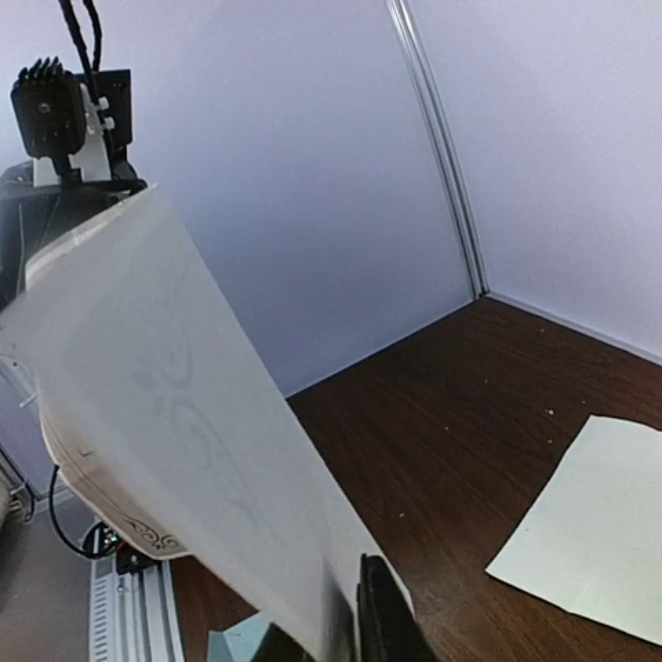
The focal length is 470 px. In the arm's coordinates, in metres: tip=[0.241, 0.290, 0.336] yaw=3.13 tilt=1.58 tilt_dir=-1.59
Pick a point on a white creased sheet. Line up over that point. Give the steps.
White creased sheet: at (606, 545)
Spot straight below the gripper: below the picture
Gap right in the picture ≈ 0.166 m
Gap up in the picture ≈ 0.189 m
Picture right, in the arm's axes = (cos(yaw), sin(yaw)) = (cos(3.13), sin(3.13)) = (-1.000, 0.012)
Picture up, in the arm's axes = (-sin(yaw), cos(yaw)) = (-0.012, -1.000)
Move = gap right × picture right + gap up × picture up = 0.166 × (-1.000, 0.012) + 0.189 × (-0.012, -1.000) = (-0.168, -0.187) m
Target = tip + move = (0.241, 0.290) + (-0.168, -0.187) = (0.073, 0.103) m
Length of the move = √((-0.168)² + (-0.187)²) = 0.251 m
Lined up before the move (within 0.02 m)? 0.251 ≥ 0.02, so no
